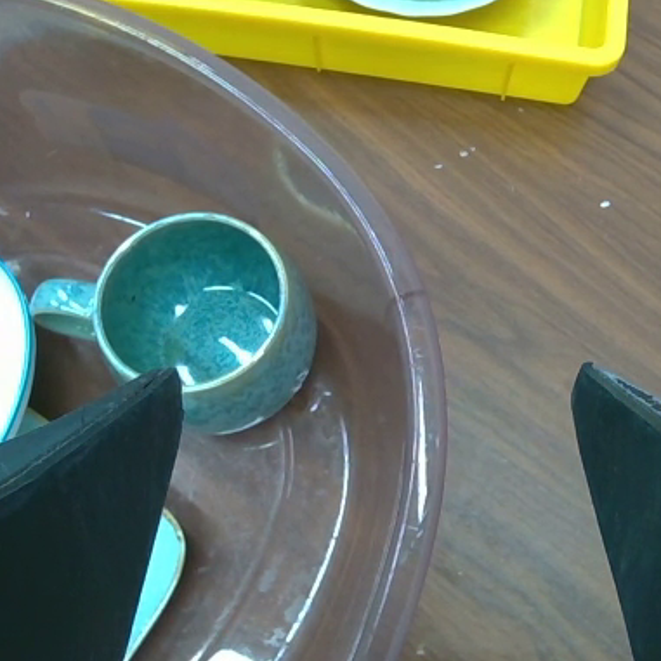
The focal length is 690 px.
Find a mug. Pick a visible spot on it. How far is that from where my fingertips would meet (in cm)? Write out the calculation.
Where the fingertips would meet: pixel (375, 382), depth ≈ 14.9 cm
Mug: pixel (196, 297), depth ≈ 39.6 cm
Ahead = object depth - fingertip depth = 39.6 - 14.9 = 24.7 cm
Right of the fingertips ≈ -10.6 cm
Down from the fingertips ≈ -2.0 cm
Distance = √(ahead² + right² + down²) = √(24.7² + (-10.6)² + (-2.0)²) = 27.0 cm
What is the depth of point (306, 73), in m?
0.466
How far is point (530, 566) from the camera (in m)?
0.360
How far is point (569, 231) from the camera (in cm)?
42.5
